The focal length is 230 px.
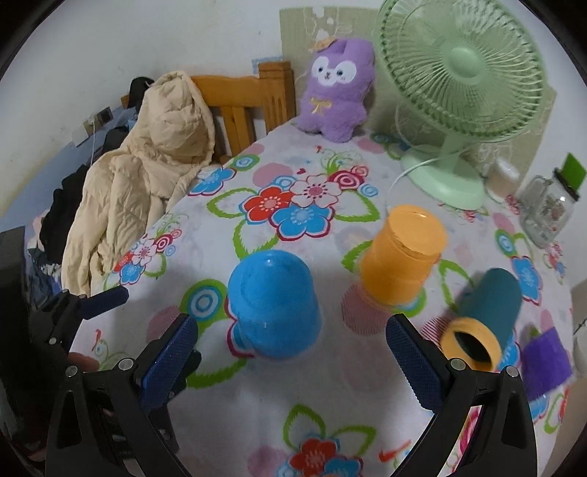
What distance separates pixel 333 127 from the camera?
372 millimetres

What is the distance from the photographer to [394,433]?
0.130 meters

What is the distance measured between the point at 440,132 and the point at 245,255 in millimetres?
447

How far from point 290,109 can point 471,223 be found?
17.79 inches

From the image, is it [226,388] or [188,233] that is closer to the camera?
[226,388]

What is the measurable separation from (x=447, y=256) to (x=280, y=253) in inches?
8.47

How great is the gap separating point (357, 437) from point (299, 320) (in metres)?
0.122

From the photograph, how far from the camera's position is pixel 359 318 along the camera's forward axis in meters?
0.198

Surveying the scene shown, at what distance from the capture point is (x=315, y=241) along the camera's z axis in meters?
0.254

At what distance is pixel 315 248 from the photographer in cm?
24.8

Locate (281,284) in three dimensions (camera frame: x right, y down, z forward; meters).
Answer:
(-0.006, 0.020, 0.133)

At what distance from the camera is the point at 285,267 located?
13.9cm

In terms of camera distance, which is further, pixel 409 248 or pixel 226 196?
pixel 226 196

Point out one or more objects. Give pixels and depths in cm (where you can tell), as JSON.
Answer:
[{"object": "purple plush toy", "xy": [336, 90], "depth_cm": 32.0}, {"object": "green desk fan", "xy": [460, 88]}, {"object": "glass jar", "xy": [547, 209]}, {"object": "orange cup", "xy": [402, 255], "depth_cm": 15.6}, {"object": "beige jacket", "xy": [147, 169], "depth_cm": 47.6}, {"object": "blue cup", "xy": [273, 303], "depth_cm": 12.8}]

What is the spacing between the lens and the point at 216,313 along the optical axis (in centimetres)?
20.8

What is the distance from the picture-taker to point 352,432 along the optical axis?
0.447 feet

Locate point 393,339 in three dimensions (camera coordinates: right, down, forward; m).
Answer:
(0.053, 0.045, 0.102)

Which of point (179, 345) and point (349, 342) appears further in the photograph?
point (349, 342)
